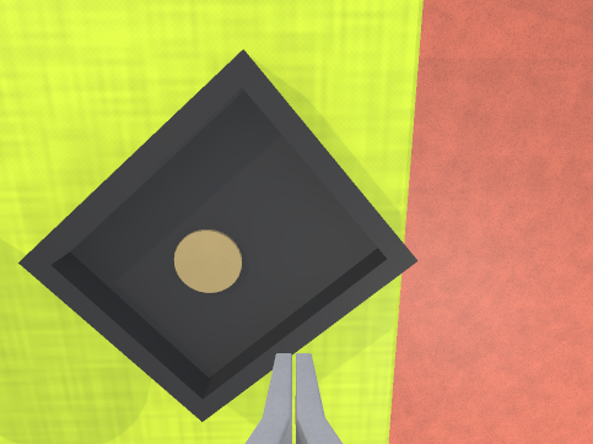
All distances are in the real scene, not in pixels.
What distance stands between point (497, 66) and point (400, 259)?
1.086m

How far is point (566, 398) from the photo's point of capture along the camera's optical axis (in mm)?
1321

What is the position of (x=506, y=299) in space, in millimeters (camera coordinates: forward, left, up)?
(1210, -645, -240)

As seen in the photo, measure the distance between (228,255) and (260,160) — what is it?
3.7cm

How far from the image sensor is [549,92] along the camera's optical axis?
1036 mm

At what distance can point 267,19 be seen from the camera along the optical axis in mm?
127

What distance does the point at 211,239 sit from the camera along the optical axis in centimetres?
14.3

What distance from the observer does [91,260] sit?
0.146 meters

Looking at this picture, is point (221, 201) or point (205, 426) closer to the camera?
point (221, 201)

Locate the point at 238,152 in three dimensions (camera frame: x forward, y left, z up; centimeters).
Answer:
(13.6, 2.0, 2.4)

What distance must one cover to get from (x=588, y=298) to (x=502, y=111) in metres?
0.660

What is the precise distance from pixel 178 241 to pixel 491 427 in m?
1.564

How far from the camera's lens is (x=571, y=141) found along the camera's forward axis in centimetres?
107.4

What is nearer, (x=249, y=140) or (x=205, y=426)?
(x=249, y=140)

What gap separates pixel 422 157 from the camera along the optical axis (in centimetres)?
107.8

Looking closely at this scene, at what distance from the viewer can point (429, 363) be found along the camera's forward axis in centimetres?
127.1
